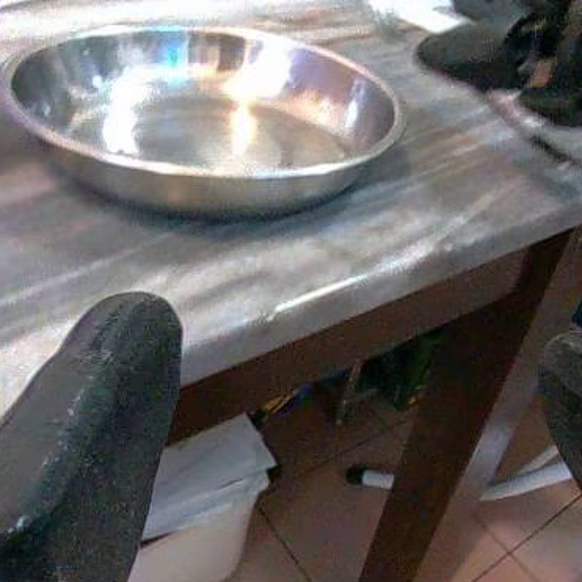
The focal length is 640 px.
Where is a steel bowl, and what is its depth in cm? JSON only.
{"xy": [212, 121], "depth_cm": 28.6}
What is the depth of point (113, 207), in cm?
22.9
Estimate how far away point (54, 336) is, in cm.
17.7
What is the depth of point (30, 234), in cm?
21.1
